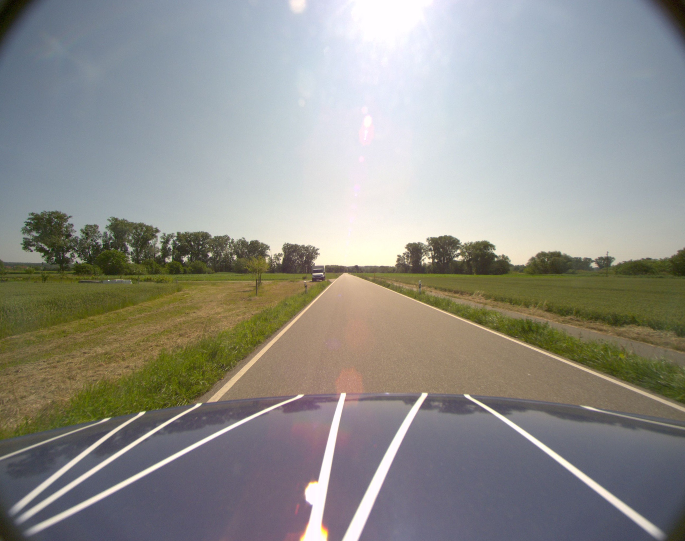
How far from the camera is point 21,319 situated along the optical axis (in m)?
8.44

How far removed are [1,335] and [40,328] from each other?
133 centimetres

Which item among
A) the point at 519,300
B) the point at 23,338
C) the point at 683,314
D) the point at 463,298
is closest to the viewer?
the point at 23,338

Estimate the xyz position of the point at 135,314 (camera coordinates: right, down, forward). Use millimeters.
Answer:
(-10602, 2093, 12235)

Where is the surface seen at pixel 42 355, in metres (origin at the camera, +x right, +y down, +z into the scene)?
(-8.23, 2.24, 6.57)

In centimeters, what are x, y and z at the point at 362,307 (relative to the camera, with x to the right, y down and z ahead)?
(84, 153, 1076)

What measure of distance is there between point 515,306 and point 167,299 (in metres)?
23.2

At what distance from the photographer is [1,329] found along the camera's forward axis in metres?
7.55

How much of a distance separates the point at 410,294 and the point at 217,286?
30.4m

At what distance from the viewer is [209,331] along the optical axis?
8.73 metres

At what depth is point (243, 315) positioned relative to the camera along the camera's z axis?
11.6 meters

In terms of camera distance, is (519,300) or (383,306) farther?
(519,300)

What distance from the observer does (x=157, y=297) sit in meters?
18.2

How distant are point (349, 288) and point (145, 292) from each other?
1607cm

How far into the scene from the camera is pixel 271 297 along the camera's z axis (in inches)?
799

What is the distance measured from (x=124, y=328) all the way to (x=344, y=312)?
854 centimetres

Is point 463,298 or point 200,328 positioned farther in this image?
point 463,298

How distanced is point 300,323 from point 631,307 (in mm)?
15407

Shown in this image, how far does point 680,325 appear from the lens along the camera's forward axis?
23.5ft

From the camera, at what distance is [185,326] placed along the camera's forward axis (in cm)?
948

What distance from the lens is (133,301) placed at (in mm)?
14786

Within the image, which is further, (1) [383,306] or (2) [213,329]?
(1) [383,306]

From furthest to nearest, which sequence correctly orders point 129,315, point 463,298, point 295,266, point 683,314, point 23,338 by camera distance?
1. point 295,266
2. point 463,298
3. point 129,315
4. point 683,314
5. point 23,338
